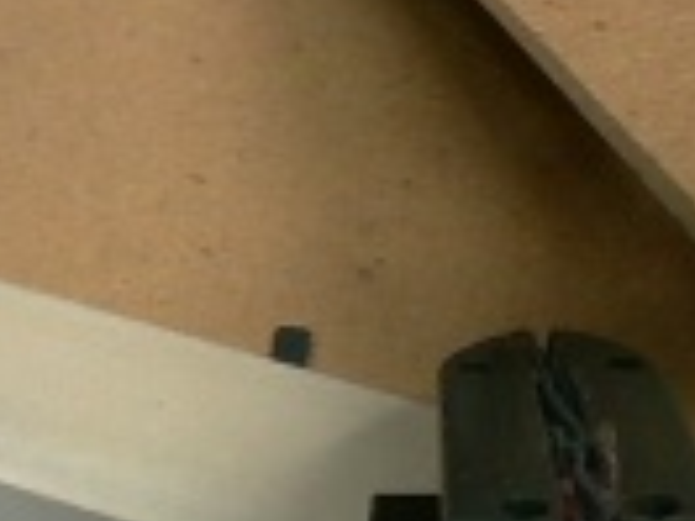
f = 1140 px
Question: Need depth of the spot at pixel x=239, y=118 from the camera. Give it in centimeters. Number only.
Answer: 17.0

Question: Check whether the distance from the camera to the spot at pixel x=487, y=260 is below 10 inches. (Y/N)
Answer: Y.

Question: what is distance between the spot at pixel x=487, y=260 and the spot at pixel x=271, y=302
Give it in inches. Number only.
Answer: 1.2

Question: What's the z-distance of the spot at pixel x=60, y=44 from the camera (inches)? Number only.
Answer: 7.0

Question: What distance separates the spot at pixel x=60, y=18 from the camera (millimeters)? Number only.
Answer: 181

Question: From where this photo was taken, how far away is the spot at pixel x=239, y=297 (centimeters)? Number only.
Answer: 14.5

